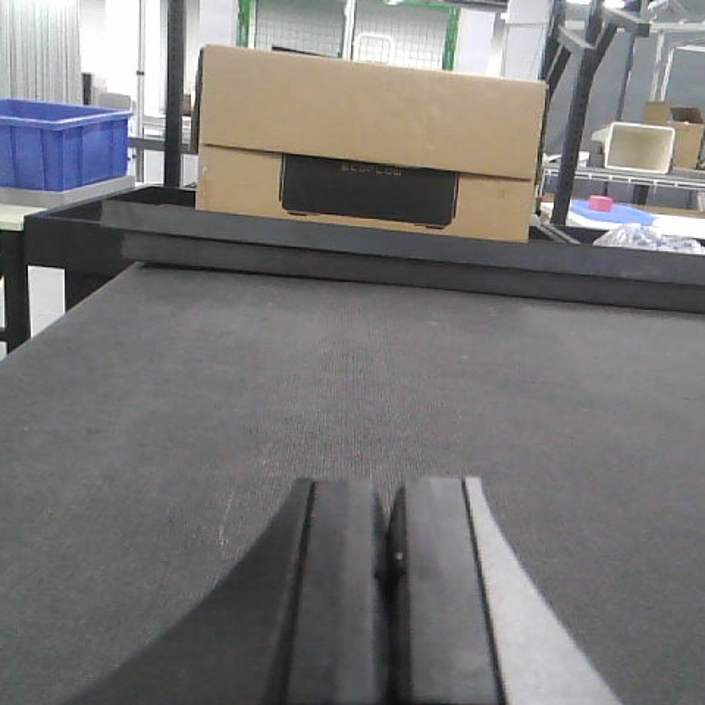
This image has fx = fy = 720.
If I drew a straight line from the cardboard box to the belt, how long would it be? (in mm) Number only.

461

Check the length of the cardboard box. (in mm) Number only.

462

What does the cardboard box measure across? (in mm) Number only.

212

